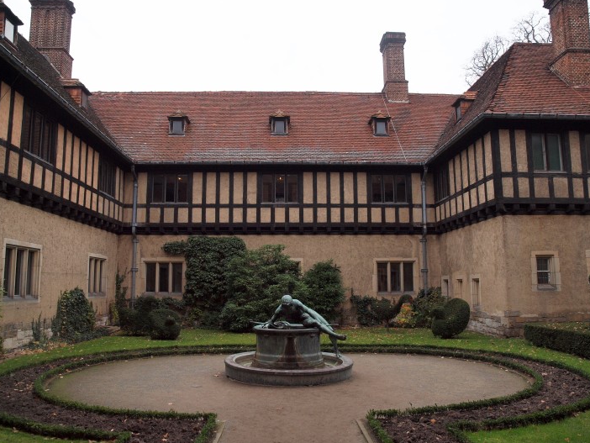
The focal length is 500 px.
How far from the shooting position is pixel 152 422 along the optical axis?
6566mm

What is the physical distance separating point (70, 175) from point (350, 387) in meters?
11.9

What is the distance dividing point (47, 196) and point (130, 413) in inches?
381

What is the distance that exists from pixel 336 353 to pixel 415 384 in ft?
6.03

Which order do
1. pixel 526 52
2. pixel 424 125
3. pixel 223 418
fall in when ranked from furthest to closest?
pixel 424 125
pixel 526 52
pixel 223 418

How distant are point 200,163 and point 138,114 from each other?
5576 millimetres

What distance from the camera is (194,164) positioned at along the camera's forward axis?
67.9ft

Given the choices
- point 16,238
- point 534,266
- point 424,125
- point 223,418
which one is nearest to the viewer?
point 223,418

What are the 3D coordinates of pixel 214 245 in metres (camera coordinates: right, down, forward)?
(-3.27, 0.96, 20.44)

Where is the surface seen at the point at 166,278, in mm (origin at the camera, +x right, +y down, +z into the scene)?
(-5429, 2421, 21214)

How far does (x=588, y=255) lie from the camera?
1613 centimetres

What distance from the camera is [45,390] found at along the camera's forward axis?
861 cm

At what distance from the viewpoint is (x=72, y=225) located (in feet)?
55.1

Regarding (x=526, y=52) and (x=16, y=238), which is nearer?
(x=16, y=238)

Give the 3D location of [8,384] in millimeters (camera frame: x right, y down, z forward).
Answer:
(-5081, 2895, 8843)

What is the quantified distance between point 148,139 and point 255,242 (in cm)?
678

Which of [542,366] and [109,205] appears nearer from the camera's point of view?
[542,366]

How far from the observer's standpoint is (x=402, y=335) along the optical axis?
17.1 meters

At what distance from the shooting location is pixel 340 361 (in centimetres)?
1047

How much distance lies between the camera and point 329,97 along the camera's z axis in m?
25.8

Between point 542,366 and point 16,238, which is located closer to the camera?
point 542,366

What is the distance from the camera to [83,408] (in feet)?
23.5

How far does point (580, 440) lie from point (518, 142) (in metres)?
12.3
